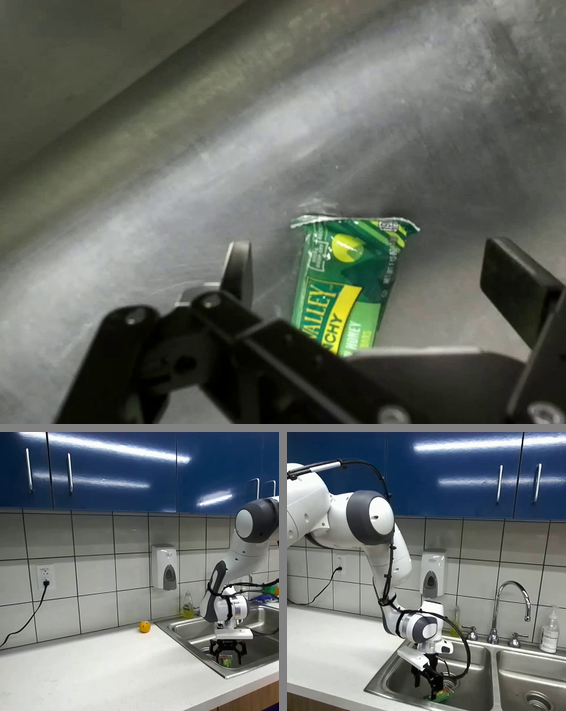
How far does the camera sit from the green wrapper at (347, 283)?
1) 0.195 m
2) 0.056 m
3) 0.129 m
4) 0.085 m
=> 1
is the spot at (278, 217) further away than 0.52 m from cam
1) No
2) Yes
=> 1
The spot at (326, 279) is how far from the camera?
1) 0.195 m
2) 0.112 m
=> 1
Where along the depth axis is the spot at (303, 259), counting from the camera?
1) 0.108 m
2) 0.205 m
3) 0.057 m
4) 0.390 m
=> 2
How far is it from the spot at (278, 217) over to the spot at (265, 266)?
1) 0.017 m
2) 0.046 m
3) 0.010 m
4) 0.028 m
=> 4
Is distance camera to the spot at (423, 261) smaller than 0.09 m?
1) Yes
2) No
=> 2
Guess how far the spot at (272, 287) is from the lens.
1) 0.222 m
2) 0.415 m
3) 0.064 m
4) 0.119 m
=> 1
